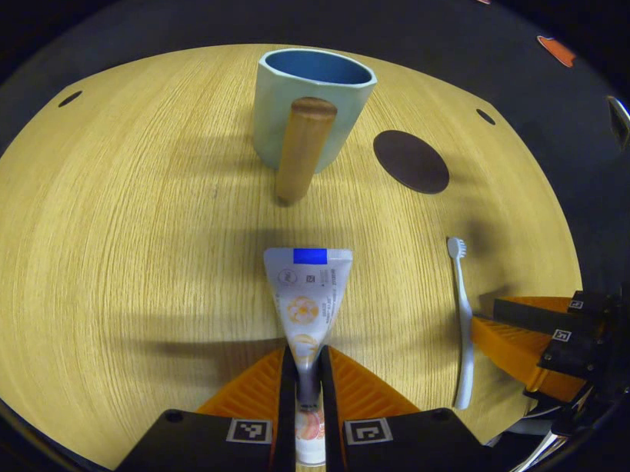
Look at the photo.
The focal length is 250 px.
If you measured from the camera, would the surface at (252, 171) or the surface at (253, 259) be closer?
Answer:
the surface at (253, 259)
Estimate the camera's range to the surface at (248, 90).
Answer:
237 millimeters
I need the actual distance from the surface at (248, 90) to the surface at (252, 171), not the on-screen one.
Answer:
151 millimeters
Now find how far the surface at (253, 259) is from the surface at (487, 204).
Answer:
269 millimeters
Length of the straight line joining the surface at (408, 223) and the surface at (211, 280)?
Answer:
160 millimeters
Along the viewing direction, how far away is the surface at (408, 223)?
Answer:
197 millimeters
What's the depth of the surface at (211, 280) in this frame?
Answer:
143 millimeters
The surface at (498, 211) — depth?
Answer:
244 millimeters
